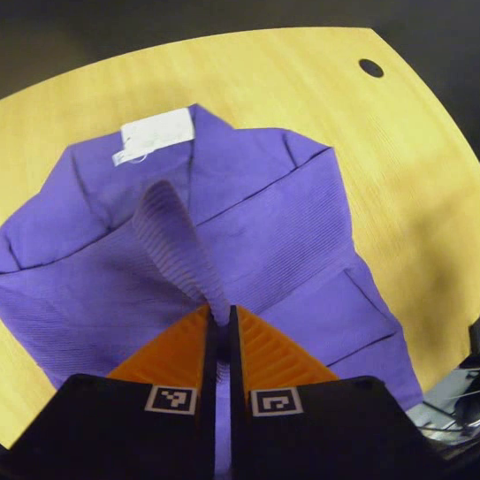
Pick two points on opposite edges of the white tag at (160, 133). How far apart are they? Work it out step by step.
True size ≈ 9.5 cm
Edges: (123, 145), (193, 124)
Size in pixels = √((193 − 123)² + (145 − 124)²) = 73 px
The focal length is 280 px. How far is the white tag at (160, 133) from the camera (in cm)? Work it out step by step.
Distance = focal length × true size ÷ size in pixels = 280 × 9.5 ÷ 73 = 36.4 cm
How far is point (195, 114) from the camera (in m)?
0.362
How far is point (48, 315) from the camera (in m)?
0.260
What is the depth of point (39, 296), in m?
0.266
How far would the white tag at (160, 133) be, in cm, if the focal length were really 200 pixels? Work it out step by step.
Distance = focal length × true size ÷ size in pixels = 200 × 9.5 ÷ 73 = 26.0 cm
